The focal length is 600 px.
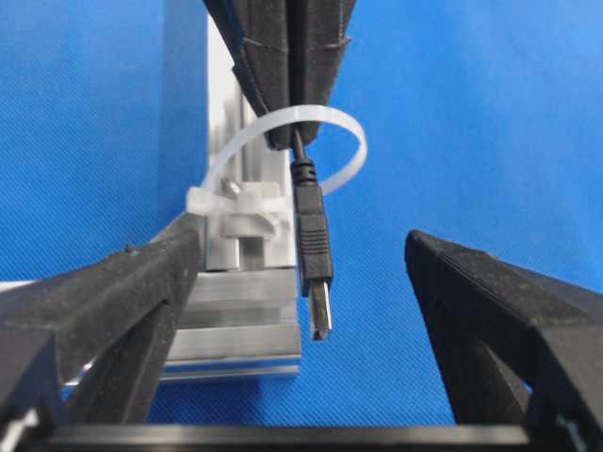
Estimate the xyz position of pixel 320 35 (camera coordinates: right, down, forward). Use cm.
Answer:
(0.8, -4.9, 15.6)

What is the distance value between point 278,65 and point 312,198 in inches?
1.42

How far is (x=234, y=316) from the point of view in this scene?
0.19 metres

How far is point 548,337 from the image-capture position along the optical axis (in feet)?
0.27

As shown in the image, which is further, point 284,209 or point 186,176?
point 186,176

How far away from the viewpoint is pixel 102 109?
25.4cm

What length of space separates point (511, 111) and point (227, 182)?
0.14 metres

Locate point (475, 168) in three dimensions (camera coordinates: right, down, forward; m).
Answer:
(0.077, -0.023, 0.250)

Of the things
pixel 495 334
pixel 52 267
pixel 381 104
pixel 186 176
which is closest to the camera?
pixel 495 334

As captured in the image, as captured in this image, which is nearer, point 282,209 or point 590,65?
point 282,209

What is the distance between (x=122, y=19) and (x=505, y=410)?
24.1 centimetres

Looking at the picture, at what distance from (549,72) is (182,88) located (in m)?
0.17

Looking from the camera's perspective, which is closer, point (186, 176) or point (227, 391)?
point (227, 391)

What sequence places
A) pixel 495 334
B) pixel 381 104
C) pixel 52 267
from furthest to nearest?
pixel 381 104 > pixel 52 267 > pixel 495 334

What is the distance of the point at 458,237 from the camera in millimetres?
235

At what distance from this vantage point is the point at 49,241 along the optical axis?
0.738ft

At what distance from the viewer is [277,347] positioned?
184 mm

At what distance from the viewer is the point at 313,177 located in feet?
0.52

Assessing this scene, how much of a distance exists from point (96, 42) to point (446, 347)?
8.47 inches

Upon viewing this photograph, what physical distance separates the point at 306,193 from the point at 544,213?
0.13m

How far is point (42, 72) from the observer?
0.26 metres

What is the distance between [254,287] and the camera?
0.19 m

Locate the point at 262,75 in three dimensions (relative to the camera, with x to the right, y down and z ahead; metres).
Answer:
(-0.008, -0.038, 0.157)
